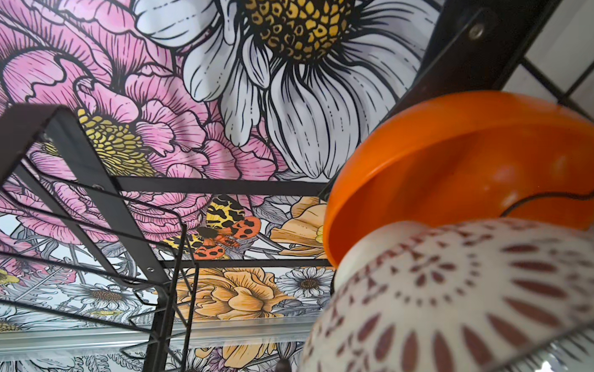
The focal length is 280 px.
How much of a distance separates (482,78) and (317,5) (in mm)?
112

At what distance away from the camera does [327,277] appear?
50.7 cm

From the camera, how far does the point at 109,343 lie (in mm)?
592

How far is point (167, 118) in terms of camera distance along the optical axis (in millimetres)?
249

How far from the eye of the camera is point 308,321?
64.8 cm

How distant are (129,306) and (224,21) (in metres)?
0.536

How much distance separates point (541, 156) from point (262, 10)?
0.573 ft

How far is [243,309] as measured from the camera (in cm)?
59.2

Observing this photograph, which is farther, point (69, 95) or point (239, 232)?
point (239, 232)

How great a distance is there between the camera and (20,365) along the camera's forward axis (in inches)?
22.22

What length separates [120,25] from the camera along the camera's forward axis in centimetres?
19.8

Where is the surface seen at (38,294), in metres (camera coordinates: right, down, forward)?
(-0.439, 0.174, 0.473)

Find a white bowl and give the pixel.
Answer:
(452, 317)

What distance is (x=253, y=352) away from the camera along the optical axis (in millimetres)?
620

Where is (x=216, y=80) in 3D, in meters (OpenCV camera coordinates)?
(-0.063, -0.075, 0.228)

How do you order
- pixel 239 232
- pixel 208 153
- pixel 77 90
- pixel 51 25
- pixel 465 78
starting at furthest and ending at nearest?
pixel 239 232
pixel 208 153
pixel 77 90
pixel 51 25
pixel 465 78

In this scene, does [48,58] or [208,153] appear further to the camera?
[208,153]

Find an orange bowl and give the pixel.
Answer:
(474, 164)

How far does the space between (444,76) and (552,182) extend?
6.2 cm
